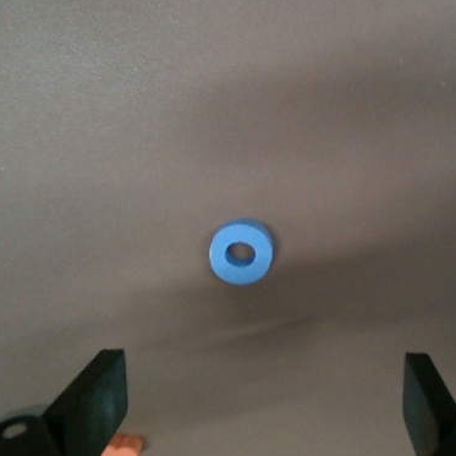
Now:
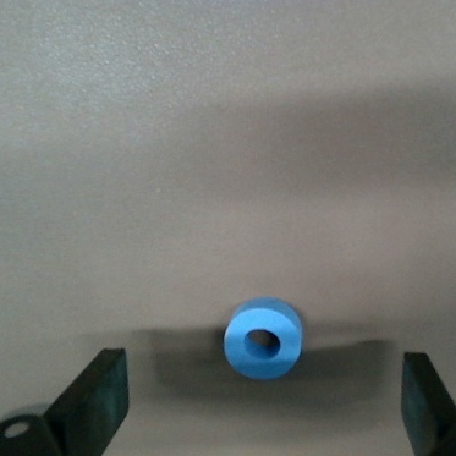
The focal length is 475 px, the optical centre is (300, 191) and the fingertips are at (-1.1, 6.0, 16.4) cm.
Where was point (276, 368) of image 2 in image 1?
[251, 274]
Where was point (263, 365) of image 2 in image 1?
[240, 271]
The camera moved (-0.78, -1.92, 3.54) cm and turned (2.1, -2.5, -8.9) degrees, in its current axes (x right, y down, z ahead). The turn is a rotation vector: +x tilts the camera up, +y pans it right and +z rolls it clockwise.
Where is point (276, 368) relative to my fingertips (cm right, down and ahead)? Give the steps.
In image 1: (251, 274)
Lens distortion: small
With the camera's turn undone = (251, 274) rotated by (-2.1, 2.5, 8.9) degrees = (258, 285)
Disparity in y = 285 - 368 = -83 px
Pixels from centre = 285 - 191 = 94 px
Depth = (focal length * move down - pixels from centre * move ahead) / disparity = (475 * (-1.92) - 94 * 3.54) / (-83) = (-912 - 332.76) / (-83) = -1244.76 / (-83) = 15.0 cm
Right of the camera = (x - centre x) * depth / focal length = (276 - 300) * 15.0 / 475 = -0.8 cm
Down from the camera = (y - centre y) * depth / focal length = (368 - 191) * 15.0 / 475 = 5.6 cm
From the fingertips = (right, down, depth) - fingertips = (-0.8, 5.6, 15.0) - (-1.1, 6.0, 16.4) = (0.3, -0.4, -1.4) cm
Would closing now pinch that exact spot? yes
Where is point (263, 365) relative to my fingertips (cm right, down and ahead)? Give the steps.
In image 1: (240, 271)
Lens distortion: small
With the camera's turn undone = (240, 271) rotated by (-2.1, 2.5, 8.9) degrees = (248, 280)
Disparity in y = 280 - 365 = -85 px
Pixels from centre = 280 - 191 = 89 px
Depth = (focal length * move down - pixels from centre * move ahead) / disparity = (475 * (-1.92) - 89 * 3.54) / (-85) = (-912 - 315.06) / (-85) = -1227.06 / (-85) = 14.4 cm
Right of the camera = (x - centre x) * depth / focal length = (263 - 300) * 14.4 / 475 = -1.1 cm
Down from the camera = (y - centre y) * depth / focal length = (365 - 191) * 14.4 / 475 = 5.3 cm
From the fingertips = (right, down, depth) - fingertips = (-1.1, 5.3, 14.4) - (-1.1, 6.0, 16.4) = (0.0, -0.7, -2.0) cm
Would closing now pinch that exact spot? yes
